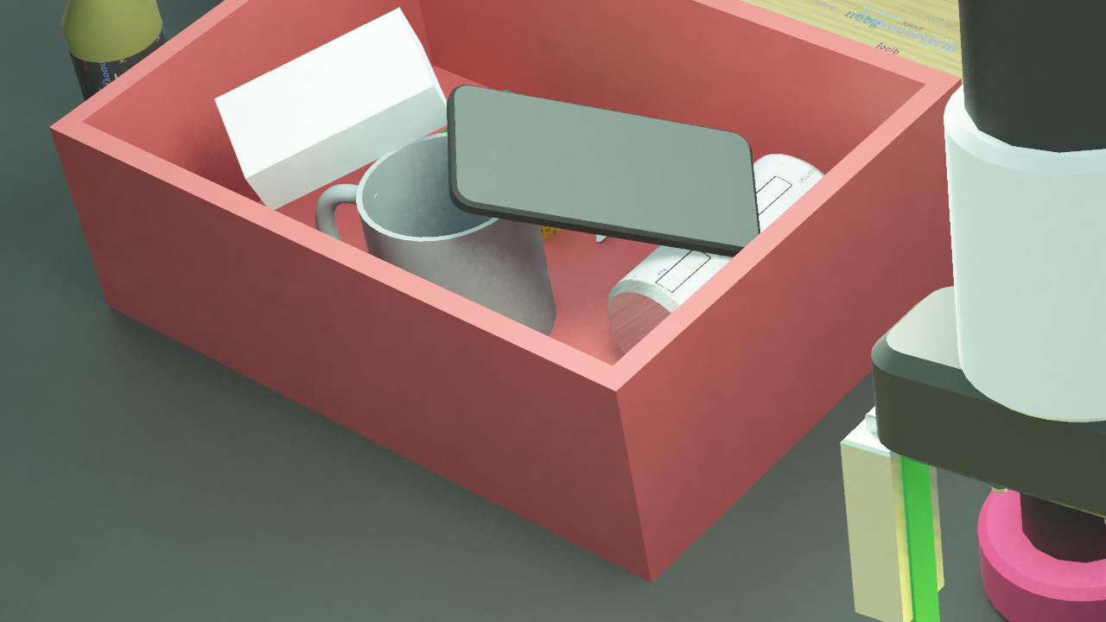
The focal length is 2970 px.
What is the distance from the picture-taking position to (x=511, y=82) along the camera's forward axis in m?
1.66

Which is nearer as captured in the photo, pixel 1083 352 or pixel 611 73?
pixel 1083 352

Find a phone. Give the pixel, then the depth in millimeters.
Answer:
(600, 171), 1429 millimeters

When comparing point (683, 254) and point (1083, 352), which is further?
point (683, 254)

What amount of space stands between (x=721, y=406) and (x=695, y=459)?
0.03m

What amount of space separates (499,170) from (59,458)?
27.9 cm

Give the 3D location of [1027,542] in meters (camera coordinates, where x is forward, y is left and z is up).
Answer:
(1.304, -0.208, -0.101)

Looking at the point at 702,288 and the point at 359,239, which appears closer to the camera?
the point at 702,288

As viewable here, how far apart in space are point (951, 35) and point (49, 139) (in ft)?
4.23

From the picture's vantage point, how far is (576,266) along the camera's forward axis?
1547 mm

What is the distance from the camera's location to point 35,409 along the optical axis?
1.53 metres

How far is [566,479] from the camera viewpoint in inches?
53.78

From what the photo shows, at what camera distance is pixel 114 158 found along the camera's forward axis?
1.48 meters

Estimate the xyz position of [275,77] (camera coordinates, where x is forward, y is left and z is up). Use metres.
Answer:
(1.489, 0.139, 0.117)

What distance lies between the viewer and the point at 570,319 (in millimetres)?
1515

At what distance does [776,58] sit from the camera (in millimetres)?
1491

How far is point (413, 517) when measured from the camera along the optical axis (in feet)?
4.68

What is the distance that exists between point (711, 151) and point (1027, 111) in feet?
2.43
